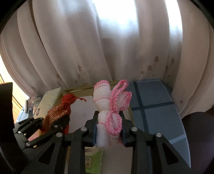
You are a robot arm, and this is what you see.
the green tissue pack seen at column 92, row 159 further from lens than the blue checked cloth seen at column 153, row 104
no
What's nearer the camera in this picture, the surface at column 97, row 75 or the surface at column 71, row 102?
the surface at column 71, row 102
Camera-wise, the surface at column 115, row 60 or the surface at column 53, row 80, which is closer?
the surface at column 115, row 60
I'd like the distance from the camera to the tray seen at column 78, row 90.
253 mm
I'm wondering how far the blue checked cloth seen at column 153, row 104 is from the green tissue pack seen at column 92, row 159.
198 mm
